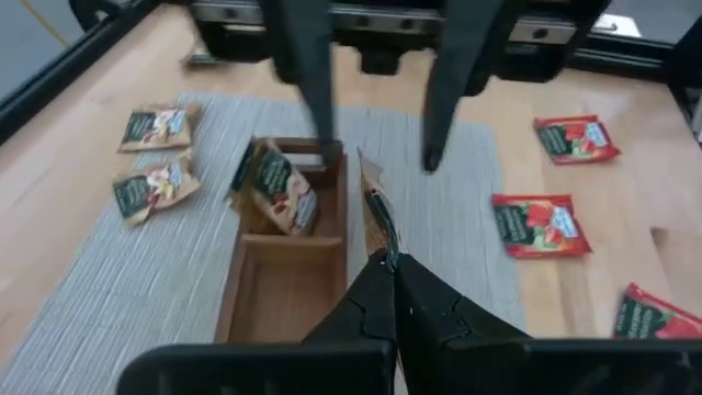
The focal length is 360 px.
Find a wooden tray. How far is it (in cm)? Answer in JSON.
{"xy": [286, 279], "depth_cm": 27.3}
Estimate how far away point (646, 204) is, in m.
0.347
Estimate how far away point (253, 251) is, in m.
0.257
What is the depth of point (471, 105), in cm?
42.1
